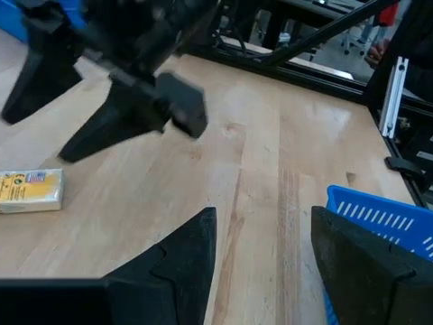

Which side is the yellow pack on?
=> left
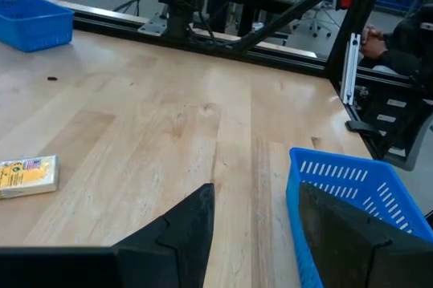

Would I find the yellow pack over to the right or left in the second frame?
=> left
